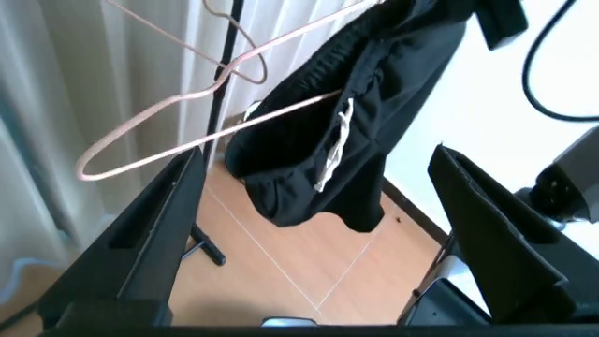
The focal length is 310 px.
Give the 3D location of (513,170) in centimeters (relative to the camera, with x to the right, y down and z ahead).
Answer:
(97.4, 1.1, 136.4)

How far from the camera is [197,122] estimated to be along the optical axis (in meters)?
1.185

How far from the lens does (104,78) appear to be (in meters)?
0.671

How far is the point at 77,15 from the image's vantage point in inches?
21.84

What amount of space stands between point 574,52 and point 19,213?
1840 mm

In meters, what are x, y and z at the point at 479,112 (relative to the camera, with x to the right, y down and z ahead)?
(0.809, -0.248, 1.347)

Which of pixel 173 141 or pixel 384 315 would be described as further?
pixel 384 315

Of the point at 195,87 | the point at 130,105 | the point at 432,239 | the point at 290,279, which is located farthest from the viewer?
the point at 432,239

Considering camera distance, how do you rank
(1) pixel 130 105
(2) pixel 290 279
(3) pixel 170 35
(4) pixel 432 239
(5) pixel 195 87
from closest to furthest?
(3) pixel 170 35, (1) pixel 130 105, (5) pixel 195 87, (2) pixel 290 279, (4) pixel 432 239

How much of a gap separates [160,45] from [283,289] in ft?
3.330

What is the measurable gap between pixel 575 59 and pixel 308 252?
1286mm

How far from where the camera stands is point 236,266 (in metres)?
1.271

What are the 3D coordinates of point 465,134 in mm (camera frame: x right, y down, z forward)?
(788, -161, 1422)

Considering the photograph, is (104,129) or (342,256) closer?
(104,129)

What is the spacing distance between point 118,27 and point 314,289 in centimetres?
118.1

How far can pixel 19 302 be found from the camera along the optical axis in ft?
3.151

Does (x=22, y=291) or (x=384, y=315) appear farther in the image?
(x=384, y=315)

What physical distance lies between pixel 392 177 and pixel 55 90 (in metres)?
1.567

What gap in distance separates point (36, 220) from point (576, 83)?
6.029ft

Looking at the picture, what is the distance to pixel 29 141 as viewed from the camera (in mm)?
655

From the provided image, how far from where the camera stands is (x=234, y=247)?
1315 mm

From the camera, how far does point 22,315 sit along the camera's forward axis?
93.8 centimetres

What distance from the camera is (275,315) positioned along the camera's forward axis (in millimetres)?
1210
